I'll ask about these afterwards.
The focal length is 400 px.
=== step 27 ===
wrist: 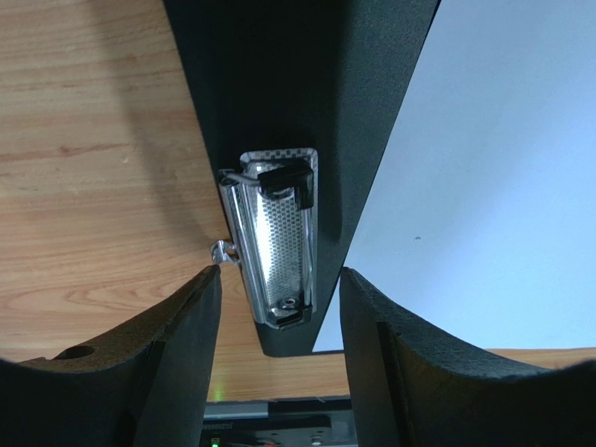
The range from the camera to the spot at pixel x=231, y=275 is 16.8 cm.
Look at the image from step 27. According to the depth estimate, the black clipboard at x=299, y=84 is 10.0 cm from the camera.
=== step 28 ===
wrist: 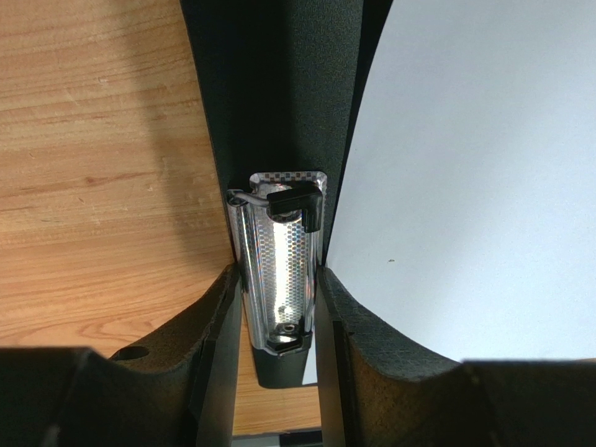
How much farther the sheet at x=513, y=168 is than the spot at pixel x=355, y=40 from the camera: 4.0 cm.
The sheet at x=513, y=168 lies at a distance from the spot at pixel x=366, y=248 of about 5.4 cm.
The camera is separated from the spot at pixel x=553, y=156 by 12.8 cm.
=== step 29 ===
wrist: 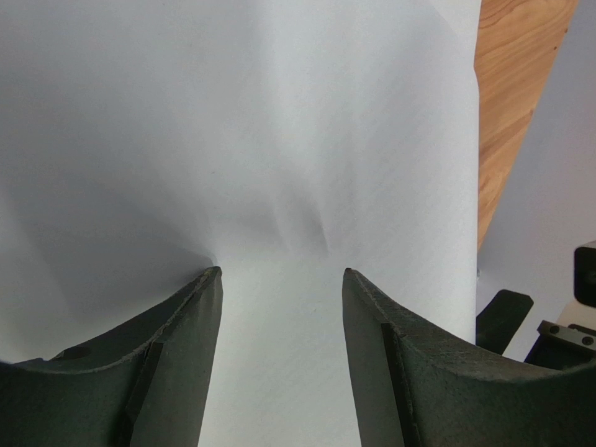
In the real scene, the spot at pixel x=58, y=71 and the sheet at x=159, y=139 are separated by 3.2 cm, point to point.
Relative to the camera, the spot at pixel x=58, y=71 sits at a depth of 8.6 cm.
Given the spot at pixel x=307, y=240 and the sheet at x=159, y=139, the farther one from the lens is the spot at pixel x=307, y=240.
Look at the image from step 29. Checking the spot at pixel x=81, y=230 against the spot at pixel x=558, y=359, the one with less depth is the spot at pixel x=81, y=230.
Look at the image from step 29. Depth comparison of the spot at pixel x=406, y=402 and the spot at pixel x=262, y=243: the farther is the spot at pixel x=262, y=243.
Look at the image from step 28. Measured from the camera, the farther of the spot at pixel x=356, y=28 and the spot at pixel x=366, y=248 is the spot at pixel x=366, y=248.
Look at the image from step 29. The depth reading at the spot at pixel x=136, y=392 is 6.5 cm.
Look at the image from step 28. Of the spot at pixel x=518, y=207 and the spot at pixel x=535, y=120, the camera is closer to the spot at pixel x=535, y=120.
